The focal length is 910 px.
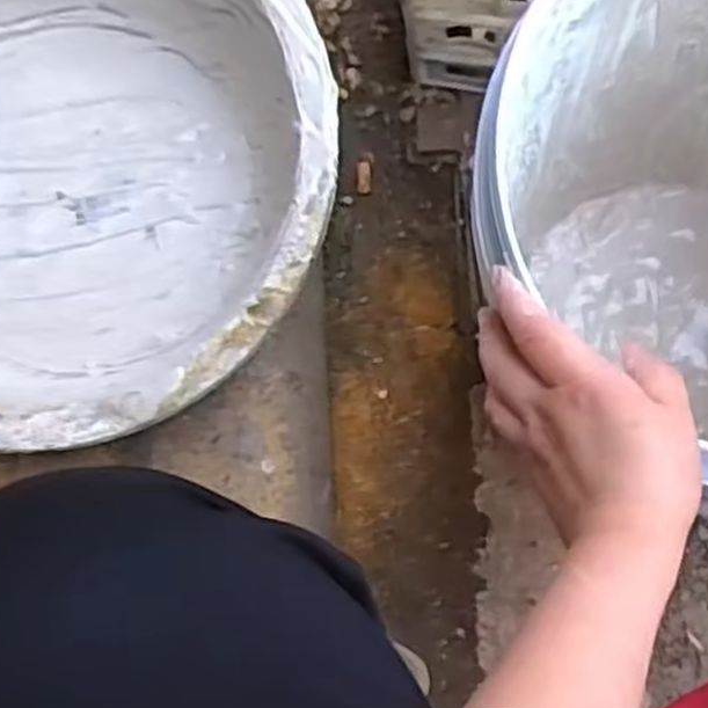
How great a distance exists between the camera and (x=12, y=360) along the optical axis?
27.54 inches

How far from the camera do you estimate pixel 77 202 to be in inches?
29.04

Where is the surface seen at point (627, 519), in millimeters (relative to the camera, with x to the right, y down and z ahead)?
(115, 69, 363)

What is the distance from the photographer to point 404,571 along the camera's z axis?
0.757m

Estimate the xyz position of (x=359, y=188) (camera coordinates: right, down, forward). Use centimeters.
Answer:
(1.0, -13.8, 84.0)

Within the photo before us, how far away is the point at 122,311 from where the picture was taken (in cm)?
71.1

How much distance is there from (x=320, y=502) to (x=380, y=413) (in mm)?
108

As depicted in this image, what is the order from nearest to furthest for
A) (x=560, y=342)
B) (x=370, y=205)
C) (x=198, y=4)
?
(x=560, y=342), (x=198, y=4), (x=370, y=205)

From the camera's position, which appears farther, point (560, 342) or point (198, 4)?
point (198, 4)

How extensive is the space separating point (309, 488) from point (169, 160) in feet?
0.868

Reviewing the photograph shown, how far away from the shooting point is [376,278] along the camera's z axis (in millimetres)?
827

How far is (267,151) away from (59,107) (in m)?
0.153

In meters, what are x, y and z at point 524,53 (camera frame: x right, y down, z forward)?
(0.089, -0.148, 0.489)

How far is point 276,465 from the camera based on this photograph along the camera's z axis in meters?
0.681

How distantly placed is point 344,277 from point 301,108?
215 millimetres

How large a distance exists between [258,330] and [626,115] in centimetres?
30.1

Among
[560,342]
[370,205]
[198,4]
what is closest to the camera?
[560,342]

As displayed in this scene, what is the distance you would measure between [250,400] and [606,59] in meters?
0.338

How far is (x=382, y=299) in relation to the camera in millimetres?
836

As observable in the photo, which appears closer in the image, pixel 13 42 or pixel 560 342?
pixel 560 342

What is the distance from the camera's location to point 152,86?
0.746 meters

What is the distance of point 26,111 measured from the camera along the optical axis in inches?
29.15
